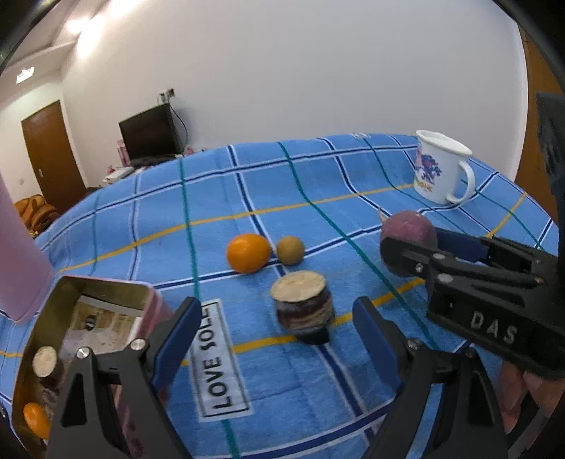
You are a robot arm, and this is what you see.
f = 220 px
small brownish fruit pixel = x=290, y=250
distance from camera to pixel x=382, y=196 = 28 centimeters
